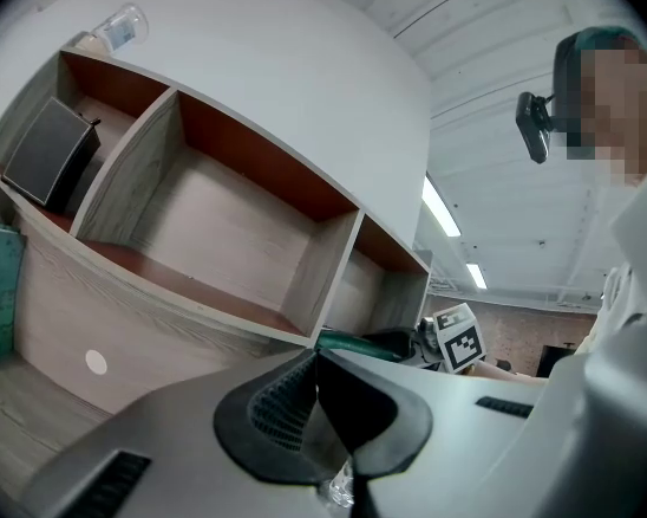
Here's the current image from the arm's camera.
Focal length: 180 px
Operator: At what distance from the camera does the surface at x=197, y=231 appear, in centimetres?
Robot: It's roughly 25.6 centimetres from the lens.
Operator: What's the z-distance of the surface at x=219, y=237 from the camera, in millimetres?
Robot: 274 millimetres.
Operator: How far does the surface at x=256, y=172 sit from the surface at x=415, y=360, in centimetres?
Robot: approx 38.4 centimetres
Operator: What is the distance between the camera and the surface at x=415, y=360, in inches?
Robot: Looks like 9.0 inches.
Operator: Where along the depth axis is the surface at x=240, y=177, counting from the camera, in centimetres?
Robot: 28.9 centimetres from the camera.
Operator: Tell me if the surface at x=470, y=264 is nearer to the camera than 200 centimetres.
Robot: No
